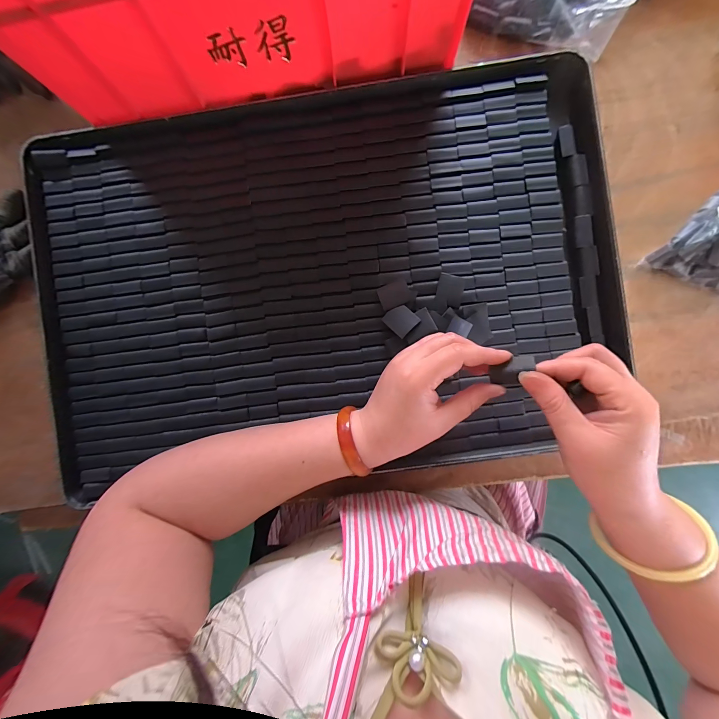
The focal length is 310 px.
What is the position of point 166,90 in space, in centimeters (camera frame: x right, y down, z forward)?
(-19.2, -26.7, 31.2)

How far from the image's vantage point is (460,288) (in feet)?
1.059

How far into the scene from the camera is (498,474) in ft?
1.163

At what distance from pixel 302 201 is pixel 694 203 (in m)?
0.405

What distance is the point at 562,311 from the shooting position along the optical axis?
0.322 m

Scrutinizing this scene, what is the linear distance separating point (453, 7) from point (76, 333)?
0.480m

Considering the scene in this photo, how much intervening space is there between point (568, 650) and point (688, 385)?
29.6 centimetres

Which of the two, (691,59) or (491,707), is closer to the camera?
(491,707)

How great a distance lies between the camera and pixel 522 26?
0.325 m

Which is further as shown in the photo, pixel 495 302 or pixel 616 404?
pixel 495 302

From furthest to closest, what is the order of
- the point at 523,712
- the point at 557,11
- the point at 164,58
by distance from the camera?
the point at 557,11
the point at 164,58
the point at 523,712

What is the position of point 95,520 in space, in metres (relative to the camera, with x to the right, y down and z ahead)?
(-0.201, 0.123, 0.240)

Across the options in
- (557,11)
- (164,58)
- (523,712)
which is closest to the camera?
(523,712)

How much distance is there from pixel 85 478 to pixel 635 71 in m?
0.728

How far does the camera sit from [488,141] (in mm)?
324

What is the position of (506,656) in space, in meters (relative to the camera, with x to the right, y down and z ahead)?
(0.092, 0.185, 0.196)

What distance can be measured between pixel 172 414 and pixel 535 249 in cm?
41.9

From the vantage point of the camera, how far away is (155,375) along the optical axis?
0.338 meters

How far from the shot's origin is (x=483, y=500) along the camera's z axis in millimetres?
429

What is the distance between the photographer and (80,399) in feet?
1.128

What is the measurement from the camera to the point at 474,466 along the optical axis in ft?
1.167

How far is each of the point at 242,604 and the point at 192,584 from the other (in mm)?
56

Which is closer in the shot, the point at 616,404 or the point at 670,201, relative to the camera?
the point at 616,404
